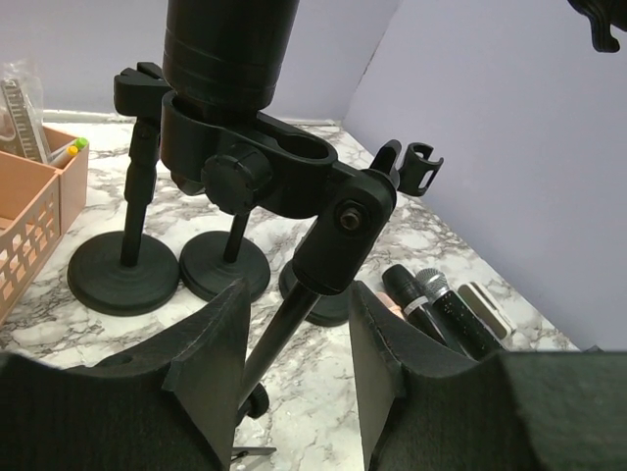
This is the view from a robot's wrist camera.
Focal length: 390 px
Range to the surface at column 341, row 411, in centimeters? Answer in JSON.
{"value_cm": 40.5}
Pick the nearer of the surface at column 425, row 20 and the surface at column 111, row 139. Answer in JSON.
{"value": "surface at column 111, row 139"}
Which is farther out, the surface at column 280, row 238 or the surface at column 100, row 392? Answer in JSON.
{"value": "surface at column 280, row 238"}
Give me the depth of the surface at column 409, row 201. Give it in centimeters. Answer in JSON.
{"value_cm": 82.7}
